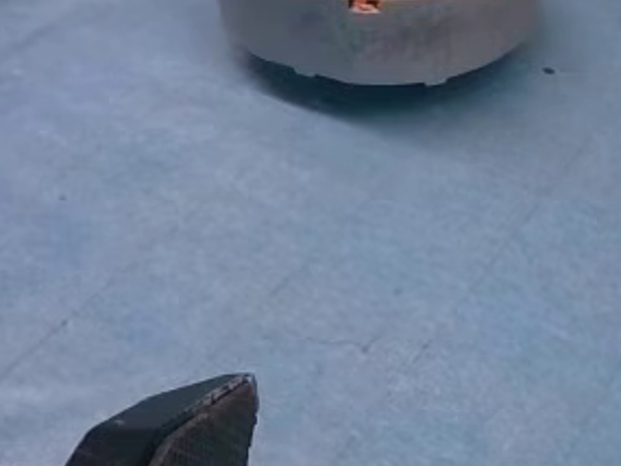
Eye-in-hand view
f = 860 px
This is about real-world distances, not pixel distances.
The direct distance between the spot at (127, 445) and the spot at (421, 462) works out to 3.9 inches.
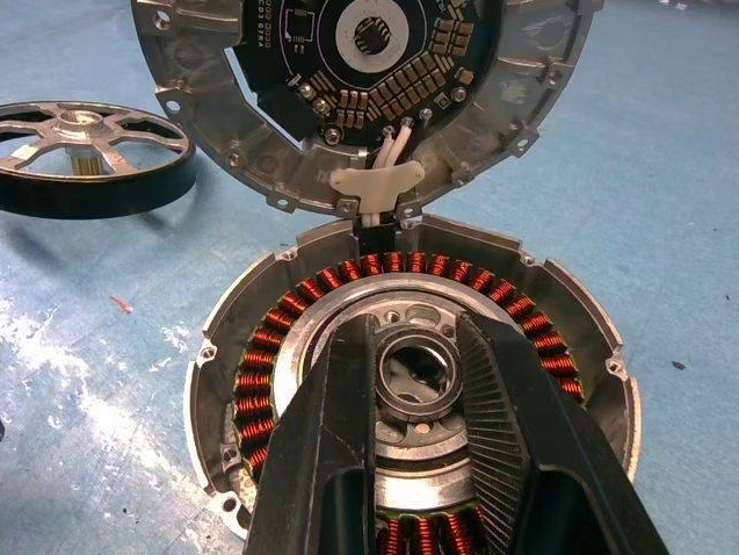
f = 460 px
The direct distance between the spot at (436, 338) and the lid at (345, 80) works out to 2.5 inches.
